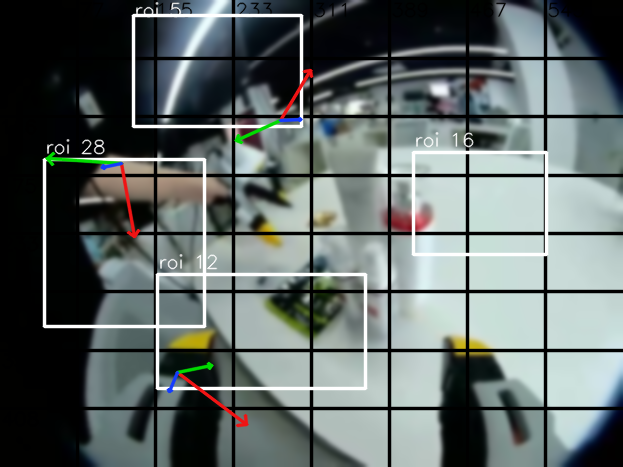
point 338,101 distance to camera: 423.1 cm
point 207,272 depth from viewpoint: 43.6 cm
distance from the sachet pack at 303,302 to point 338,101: 532.8 cm
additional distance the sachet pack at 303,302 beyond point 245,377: 7.1 cm
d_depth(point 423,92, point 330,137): 67.4 cm
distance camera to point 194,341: 8.3 cm
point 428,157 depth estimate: 75.9 cm
